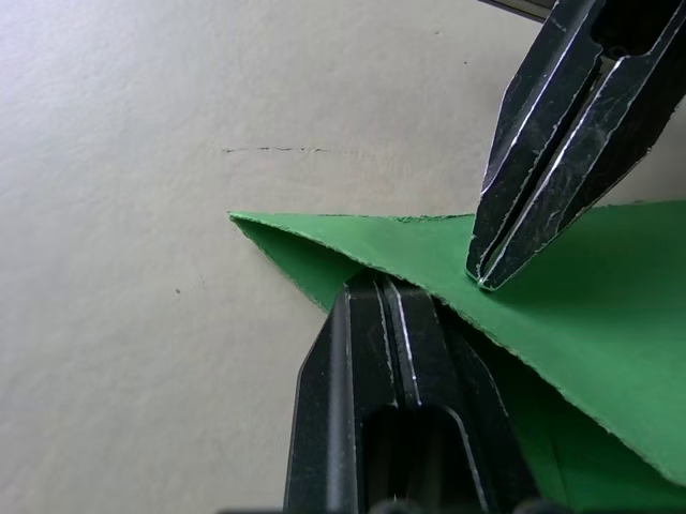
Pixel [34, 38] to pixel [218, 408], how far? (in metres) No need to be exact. ~0.15 m.
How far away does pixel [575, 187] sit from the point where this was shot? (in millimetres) ~79 mm.
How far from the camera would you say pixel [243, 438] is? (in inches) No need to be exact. ~3 in.
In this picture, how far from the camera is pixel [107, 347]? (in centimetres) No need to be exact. ~10 cm.
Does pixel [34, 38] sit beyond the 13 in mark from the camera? No.
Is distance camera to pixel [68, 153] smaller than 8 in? Yes.
